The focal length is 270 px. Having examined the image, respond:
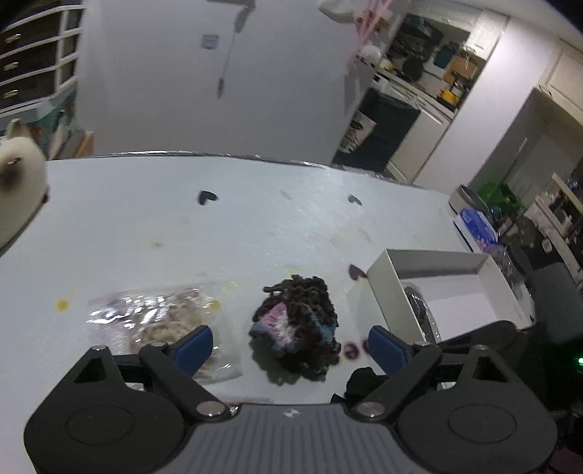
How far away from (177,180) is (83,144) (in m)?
0.735

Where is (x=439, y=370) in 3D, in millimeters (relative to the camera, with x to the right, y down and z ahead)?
(53, 37, 81)

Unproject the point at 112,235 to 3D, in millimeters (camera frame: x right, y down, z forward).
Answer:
(-207, -36, 265)

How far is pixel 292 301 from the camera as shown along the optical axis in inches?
9.33

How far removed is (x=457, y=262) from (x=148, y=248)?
483mm

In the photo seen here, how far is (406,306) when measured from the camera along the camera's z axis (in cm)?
28.4

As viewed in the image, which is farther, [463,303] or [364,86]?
[364,86]

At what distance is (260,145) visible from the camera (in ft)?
3.498

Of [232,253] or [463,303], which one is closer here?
[232,253]

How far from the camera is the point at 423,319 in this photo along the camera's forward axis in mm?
321

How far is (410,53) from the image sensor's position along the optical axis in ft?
7.010

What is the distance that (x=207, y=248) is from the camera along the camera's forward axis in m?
0.301

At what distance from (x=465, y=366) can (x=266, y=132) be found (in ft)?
3.711

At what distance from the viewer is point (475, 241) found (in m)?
0.517

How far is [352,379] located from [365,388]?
15 millimetres

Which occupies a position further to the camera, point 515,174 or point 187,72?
point 515,174

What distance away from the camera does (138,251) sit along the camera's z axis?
10.50 inches
